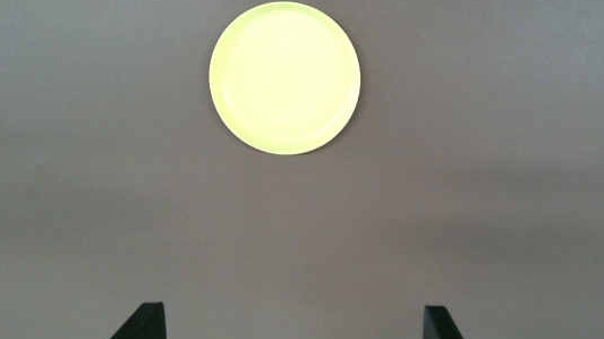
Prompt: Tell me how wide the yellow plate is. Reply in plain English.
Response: The estimated width of the yellow plate is 7.3 inches.

